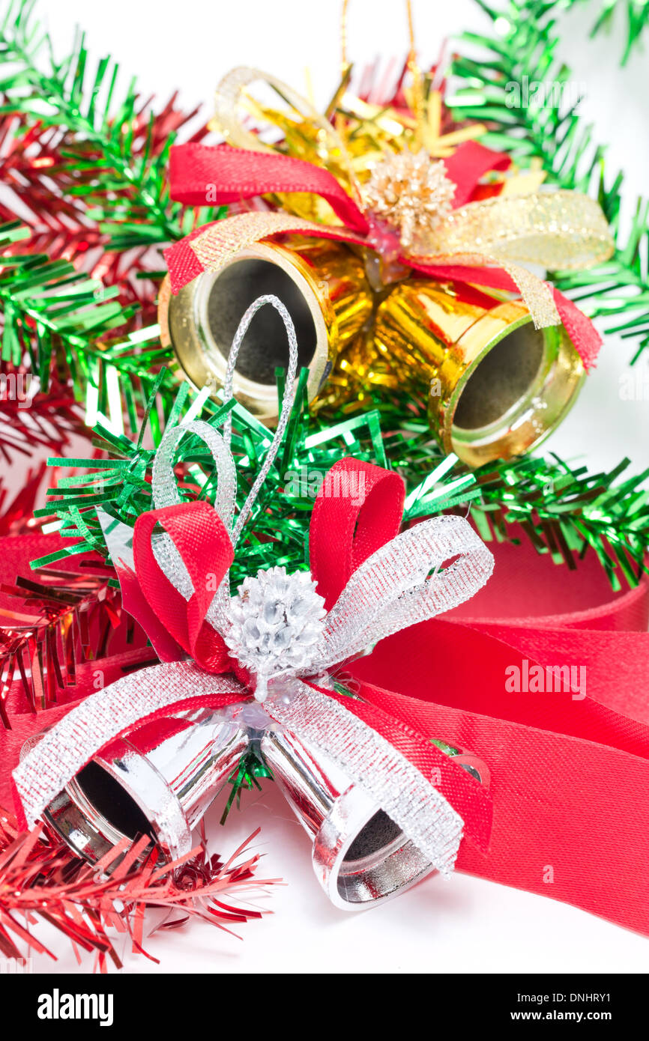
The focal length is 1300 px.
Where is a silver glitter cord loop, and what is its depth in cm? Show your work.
Location: (223, 463)
Endpoints: (179, 592), (273, 298)
Apparent span = sqrt((273 - 179)^2 + (592 - 298)^2) = 309 px
Real span: about 4.5 cm
Distance from the camera = focal length * real span / apparent span = 1300 * 4.5 / 309 = 18.9 cm
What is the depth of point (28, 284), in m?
0.23
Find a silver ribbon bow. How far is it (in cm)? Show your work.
Location: (285, 641)
Endpoints: (18, 766), (488, 574)
Apparent span = sqrt((488 - 18)^2 + (766 - 574)^2) = 508 px
Real span: about 7.3 cm
Distance from the camera = focal length * real span / apparent span = 1300 * 7.3 / 508 = 18.7 cm
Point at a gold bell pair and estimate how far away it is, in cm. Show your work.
Location: (384, 328)
Endpoints: (162, 293), (574, 390)
Apparent span = sqrt((574 - 162)^2 + (390 - 293)^2) = 423 px
Real span: about 7.6 cm
Distance from the camera = focal length * real span / apparent span = 1300 * 7.6 / 423 = 23.4 cm
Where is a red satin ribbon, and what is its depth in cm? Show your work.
Location: (355, 229)
Endpoints: (171, 170), (599, 335)
Apparent span = sqrt((599 - 171)^2 + (335 - 170)^2) = 459 px
Real span: about 8.1 cm
Distance from the camera = focal length * real span / apparent span = 1300 * 8.1 / 459 = 22.9 cm
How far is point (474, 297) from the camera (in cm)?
23.6
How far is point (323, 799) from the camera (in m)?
0.18
